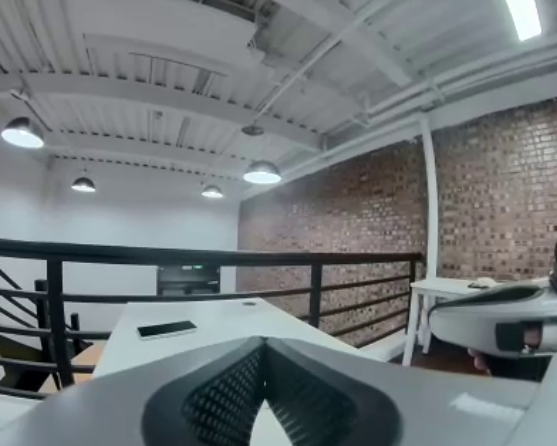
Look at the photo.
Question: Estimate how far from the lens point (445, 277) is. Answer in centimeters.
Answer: 195.6 cm

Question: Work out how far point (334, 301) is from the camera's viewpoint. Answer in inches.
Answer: 127.0 in

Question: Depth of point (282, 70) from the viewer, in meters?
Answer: 1.919 m

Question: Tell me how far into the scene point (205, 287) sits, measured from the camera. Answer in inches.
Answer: 244.0 in

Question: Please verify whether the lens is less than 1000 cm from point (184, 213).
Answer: yep

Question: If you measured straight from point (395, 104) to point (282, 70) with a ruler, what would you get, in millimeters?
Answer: 1421 mm

